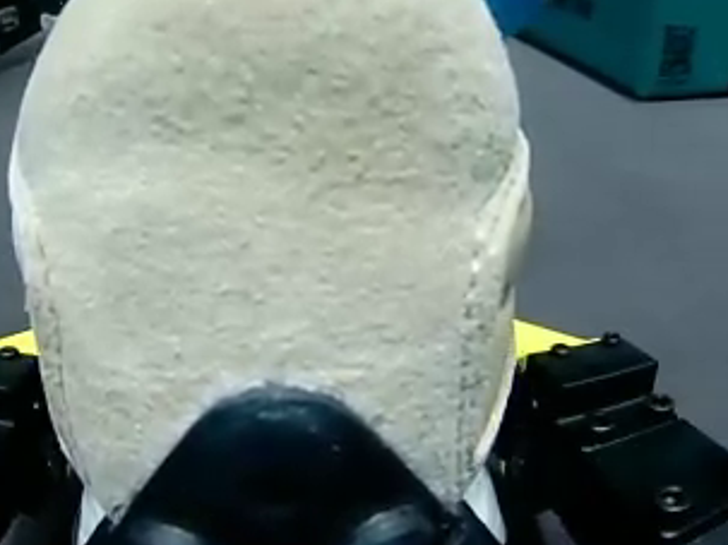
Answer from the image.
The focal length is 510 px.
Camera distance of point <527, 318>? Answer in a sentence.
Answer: That's 17.2 centimeters.
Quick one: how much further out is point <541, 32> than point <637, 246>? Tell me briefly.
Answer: Approximately 26.1 centimeters.
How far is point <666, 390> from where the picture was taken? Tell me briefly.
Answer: Looks like 14.1 centimeters.
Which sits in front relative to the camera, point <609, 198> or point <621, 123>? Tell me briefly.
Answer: Should be point <609, 198>.
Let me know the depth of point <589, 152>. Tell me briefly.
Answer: Roughly 27.6 centimeters.
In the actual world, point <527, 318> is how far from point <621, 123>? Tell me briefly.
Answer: Looks like 21.7 centimeters.
